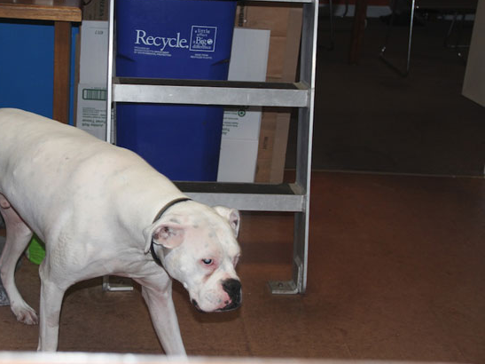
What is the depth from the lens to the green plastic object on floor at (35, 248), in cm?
256.6
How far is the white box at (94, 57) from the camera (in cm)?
300.4
